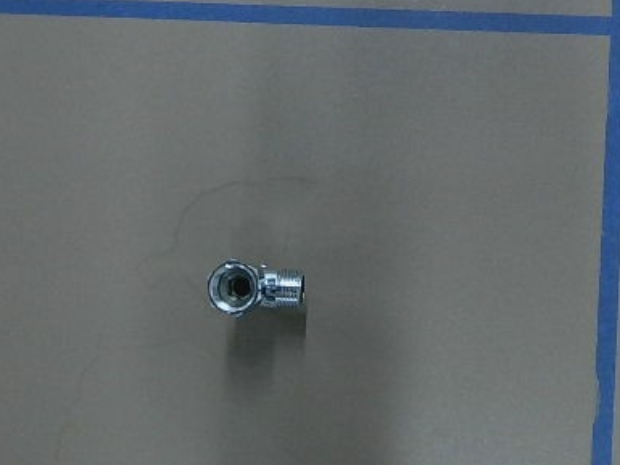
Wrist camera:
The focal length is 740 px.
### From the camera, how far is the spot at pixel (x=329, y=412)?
That's 39.4 cm.

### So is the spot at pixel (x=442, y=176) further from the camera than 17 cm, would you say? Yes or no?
Yes.

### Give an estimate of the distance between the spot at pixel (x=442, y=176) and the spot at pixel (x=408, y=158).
About 2.0 cm apart.

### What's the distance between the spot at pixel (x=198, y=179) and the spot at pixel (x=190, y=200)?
My estimate is 1.2 cm.

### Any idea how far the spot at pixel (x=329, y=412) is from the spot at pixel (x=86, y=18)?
Just about 25.4 cm.

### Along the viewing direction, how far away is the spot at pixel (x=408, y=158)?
39.2 cm from the camera.

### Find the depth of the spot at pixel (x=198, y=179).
Depth: 40.7 cm.

